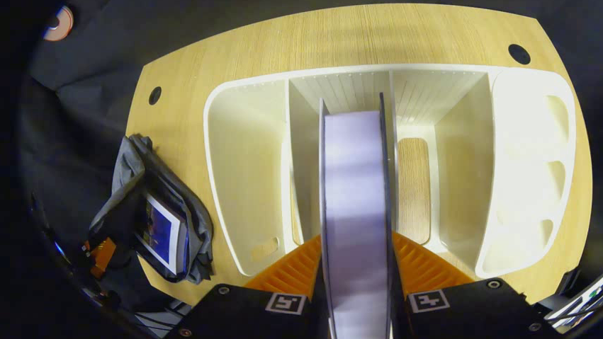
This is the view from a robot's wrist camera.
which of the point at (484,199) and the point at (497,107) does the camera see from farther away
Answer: point at (484,199)
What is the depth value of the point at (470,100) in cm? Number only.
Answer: 15.5
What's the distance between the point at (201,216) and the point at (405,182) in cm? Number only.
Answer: 36.5
